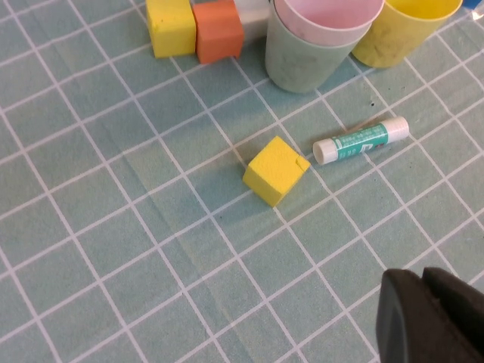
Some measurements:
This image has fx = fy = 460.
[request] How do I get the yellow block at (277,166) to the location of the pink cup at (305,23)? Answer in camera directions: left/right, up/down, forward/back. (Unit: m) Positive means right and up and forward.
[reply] +0.016, +0.097, -0.032
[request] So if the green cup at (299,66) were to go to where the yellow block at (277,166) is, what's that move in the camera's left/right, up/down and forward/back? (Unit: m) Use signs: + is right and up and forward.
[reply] -0.018, -0.080, -0.015
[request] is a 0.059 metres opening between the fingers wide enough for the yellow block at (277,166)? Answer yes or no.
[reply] yes
